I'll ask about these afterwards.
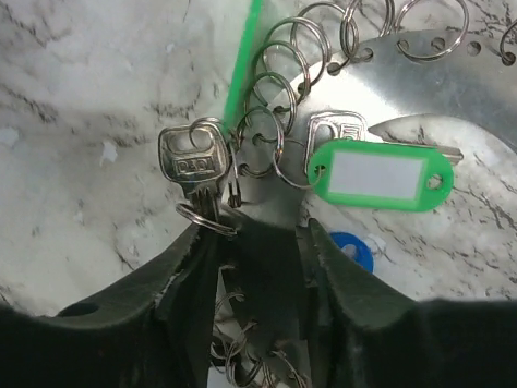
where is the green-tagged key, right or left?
right
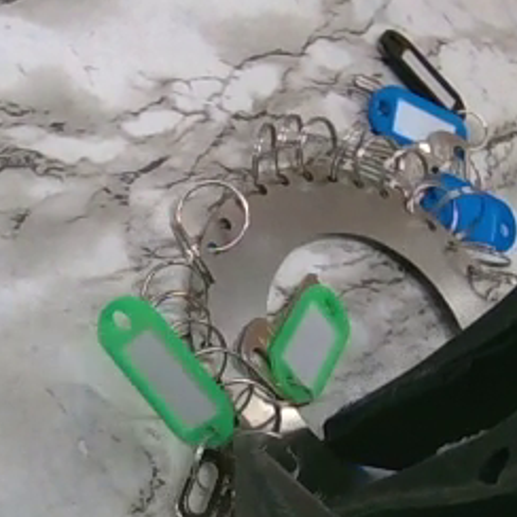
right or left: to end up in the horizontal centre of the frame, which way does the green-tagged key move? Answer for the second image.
right
